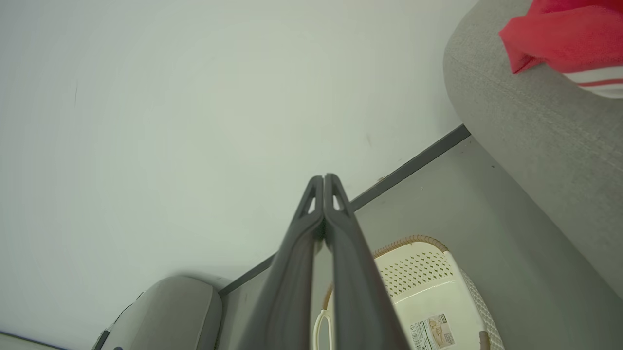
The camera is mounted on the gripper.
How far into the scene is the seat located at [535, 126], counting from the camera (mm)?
196
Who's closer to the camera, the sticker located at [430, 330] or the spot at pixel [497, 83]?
spot at pixel [497, 83]
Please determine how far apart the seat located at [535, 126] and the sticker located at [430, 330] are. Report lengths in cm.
42.5
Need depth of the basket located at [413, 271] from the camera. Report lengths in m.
0.472
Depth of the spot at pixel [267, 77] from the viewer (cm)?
52.4
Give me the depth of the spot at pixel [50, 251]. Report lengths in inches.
40.5
